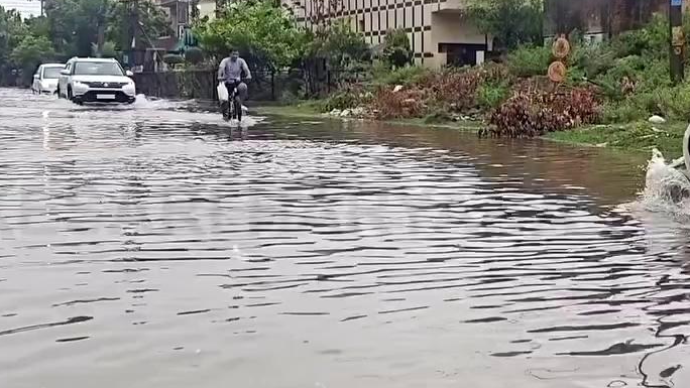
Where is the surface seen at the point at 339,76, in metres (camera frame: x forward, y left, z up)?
(38.27, 0.18, 4.10)

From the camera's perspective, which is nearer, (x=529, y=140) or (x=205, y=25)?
(x=529, y=140)

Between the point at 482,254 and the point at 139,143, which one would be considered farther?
the point at 139,143

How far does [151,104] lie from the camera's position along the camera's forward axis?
3788 cm

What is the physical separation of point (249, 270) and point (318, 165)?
24.0 feet

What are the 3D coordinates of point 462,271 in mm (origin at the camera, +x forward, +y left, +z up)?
(6482, -696, -461)

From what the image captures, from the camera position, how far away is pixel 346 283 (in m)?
6.18

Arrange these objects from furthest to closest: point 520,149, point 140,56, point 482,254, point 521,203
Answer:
point 140,56, point 520,149, point 521,203, point 482,254

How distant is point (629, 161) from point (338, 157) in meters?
3.99

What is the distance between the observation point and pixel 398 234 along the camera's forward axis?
799 centimetres

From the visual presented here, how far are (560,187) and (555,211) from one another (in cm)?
193

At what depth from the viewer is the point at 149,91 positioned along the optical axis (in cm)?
5752

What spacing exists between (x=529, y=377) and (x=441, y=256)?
2774 mm

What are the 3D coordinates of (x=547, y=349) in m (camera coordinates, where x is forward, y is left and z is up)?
(4.67, -0.87, -0.67)

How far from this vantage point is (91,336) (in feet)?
16.7

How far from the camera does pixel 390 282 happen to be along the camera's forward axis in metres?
6.18

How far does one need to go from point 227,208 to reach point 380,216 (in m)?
1.43

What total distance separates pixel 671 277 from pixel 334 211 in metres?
3.77

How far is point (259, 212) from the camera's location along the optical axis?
9.32 meters

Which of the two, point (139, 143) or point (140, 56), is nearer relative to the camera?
point (139, 143)

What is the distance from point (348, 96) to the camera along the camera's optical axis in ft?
104

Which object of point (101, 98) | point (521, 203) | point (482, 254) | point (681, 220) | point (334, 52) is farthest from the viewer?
point (334, 52)

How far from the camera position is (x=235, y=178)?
12140 millimetres
